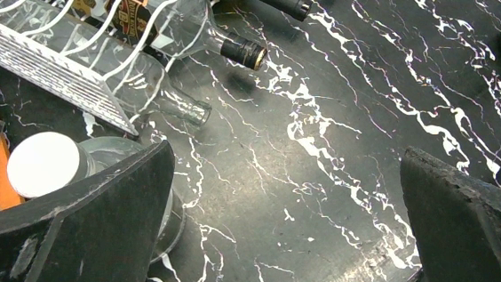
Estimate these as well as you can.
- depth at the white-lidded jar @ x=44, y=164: 18 cm.
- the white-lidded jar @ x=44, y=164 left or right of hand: Left.
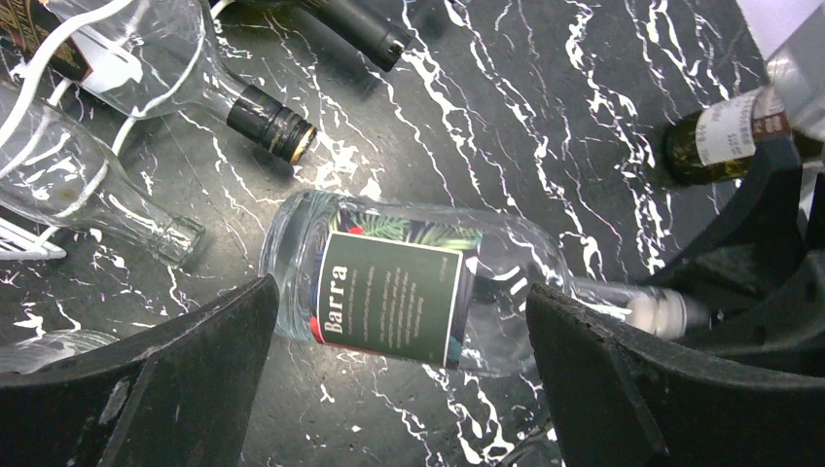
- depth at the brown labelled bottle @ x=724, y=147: 36 cm.
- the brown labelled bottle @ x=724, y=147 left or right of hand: Right.
